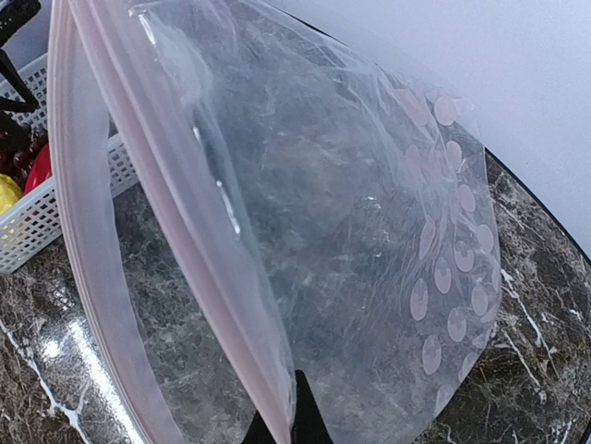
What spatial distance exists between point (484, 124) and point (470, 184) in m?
0.120

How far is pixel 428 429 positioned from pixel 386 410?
0.160 ft

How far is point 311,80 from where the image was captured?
39.1 centimetres

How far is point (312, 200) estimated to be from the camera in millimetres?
331

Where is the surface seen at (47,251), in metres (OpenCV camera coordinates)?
(-0.274, 0.033, 0.290)

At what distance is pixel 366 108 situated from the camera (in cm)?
38.6

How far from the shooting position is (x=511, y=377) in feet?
0.804

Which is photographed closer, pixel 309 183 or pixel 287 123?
pixel 309 183

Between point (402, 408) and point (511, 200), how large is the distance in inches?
11.77

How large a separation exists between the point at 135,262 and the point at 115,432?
0.167 m

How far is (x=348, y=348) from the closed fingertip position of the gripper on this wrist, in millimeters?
187

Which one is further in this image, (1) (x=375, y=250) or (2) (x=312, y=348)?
(1) (x=375, y=250)

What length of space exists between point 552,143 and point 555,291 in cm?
19.6

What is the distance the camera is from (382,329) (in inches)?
10.70

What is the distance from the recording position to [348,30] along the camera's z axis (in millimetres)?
489

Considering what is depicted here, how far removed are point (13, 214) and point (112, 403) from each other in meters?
0.186

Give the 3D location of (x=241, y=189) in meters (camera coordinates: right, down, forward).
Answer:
(-0.048, -0.035, 0.330)

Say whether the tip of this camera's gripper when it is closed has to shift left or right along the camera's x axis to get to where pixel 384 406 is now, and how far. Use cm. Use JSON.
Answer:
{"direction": "right", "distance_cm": 8.5}

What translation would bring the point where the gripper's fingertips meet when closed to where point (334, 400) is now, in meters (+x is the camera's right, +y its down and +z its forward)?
(0.040, 0.100, 0.147)

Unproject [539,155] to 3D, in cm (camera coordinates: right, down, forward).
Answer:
(35.7, -9.4, 34.1)

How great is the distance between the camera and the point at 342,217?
32.4cm

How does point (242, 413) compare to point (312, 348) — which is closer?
point (242, 413)

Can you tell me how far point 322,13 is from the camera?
1.654 feet

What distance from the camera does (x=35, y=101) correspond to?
25.0 centimetres

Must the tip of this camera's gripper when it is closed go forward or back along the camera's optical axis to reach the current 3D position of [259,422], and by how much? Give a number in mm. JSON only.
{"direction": "back", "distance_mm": 29}
